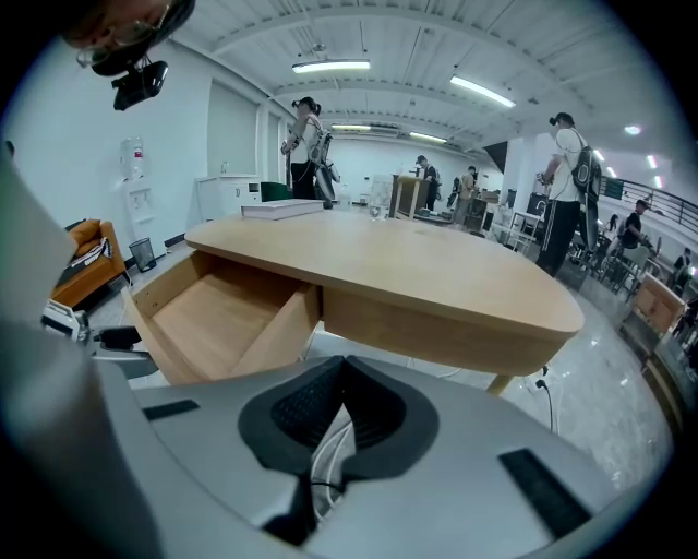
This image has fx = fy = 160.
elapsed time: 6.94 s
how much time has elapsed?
6.94 s have elapsed.
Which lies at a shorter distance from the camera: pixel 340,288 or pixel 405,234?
pixel 340,288
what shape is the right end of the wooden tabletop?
It's rounded, curving around instead of ending in a square corner.
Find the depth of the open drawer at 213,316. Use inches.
9.5 in
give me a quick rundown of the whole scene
A grey gripper is in front of a light wood desk with an empty drawer pulled out. Behind it is a big white room with strip lights, where several people are standing around, some wearing caps and backpacks. There's an orange-brown seat and a water dispenser off to the left.
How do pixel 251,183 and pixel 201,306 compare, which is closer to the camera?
pixel 201,306
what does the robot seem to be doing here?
It seems to be working on opening or closing the desk drawer.
